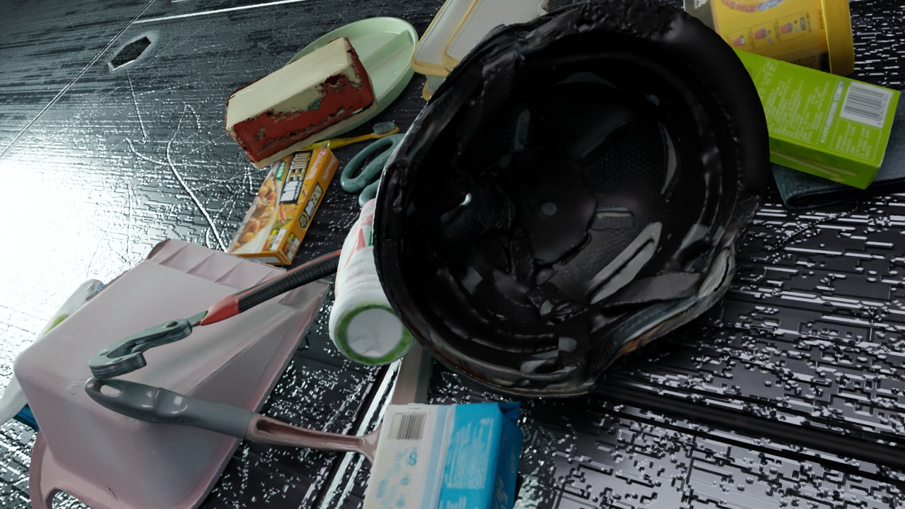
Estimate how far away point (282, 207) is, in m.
0.713
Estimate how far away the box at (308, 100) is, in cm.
75.4
